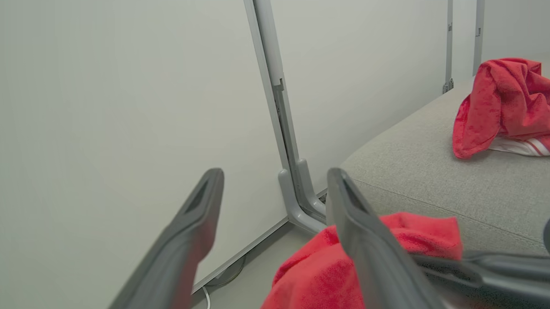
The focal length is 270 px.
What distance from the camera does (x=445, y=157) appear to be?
46.6 centimetres

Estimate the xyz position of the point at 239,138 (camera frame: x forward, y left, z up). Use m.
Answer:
(0.718, 0.092, 0.042)

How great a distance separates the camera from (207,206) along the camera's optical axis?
0.283 feet

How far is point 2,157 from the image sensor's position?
17.47 inches

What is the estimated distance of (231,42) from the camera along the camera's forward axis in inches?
25.61

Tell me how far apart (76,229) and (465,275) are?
64.0 cm

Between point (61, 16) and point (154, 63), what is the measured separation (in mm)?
162

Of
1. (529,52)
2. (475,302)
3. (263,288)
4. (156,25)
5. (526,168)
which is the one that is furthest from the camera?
(529,52)

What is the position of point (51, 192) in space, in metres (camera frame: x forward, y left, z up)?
(0.495, 0.407, -0.069)

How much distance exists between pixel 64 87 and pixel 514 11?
1.50m

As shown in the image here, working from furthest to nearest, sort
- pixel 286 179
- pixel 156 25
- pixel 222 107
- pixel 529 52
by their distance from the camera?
pixel 529 52, pixel 286 179, pixel 222 107, pixel 156 25

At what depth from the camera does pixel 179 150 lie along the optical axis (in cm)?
62.6

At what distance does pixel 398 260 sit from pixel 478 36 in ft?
4.99

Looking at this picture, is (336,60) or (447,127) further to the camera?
(336,60)

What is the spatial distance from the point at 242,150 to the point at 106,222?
346 mm

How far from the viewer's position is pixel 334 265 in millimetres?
112

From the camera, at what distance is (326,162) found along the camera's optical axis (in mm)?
952

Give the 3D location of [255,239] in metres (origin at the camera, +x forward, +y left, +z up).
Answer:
(0.819, 0.059, -0.256)

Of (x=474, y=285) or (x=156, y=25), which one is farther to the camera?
(x=156, y=25)

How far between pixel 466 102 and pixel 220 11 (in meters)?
0.54

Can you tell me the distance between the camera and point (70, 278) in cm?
53.8

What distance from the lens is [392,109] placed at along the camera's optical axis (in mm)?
1135

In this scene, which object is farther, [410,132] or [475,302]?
[410,132]
